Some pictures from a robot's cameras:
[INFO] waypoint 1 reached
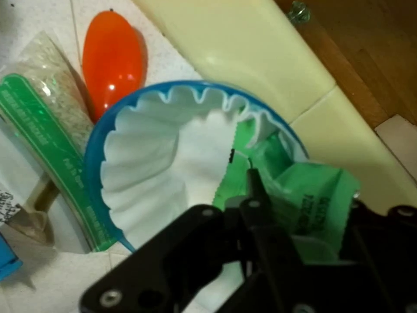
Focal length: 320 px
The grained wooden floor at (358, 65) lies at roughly 96 centimeters from the camera.
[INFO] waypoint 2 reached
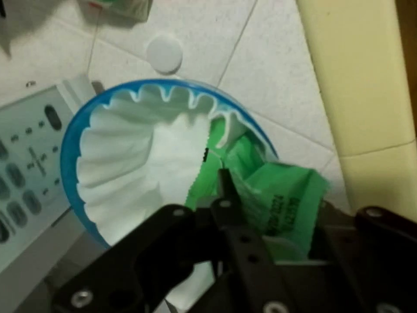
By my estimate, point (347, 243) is 10 centimeters from the camera.
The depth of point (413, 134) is 24 centimeters.
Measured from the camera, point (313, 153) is 26 centimeters away.
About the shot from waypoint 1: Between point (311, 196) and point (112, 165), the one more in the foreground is point (311, 196).
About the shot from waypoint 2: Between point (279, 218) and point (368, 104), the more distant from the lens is point (368, 104).
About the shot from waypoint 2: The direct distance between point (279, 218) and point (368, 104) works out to 15 centimeters.
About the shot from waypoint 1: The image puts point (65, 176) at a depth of 17 centimeters.
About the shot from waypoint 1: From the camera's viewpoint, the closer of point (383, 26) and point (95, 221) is point (95, 221).
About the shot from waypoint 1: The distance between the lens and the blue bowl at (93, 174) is 17 centimeters.
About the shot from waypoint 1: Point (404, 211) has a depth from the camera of 12 centimeters.
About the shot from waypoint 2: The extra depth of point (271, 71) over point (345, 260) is 15 centimeters.
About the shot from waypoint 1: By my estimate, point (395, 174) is 18 centimeters from the camera.
